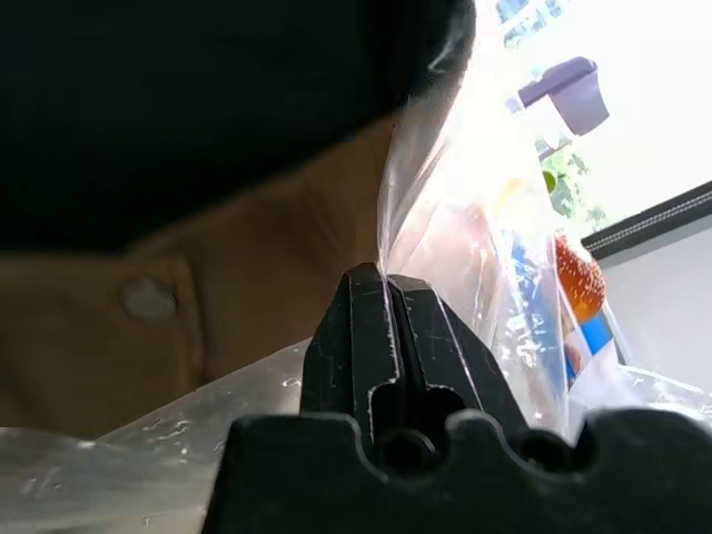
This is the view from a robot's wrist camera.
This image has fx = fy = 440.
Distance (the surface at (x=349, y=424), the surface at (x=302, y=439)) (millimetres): 7
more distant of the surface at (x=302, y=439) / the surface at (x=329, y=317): surface at (x=329, y=317)
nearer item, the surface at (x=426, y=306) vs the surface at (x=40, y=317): surface at (x=426, y=306)
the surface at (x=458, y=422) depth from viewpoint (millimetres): 62
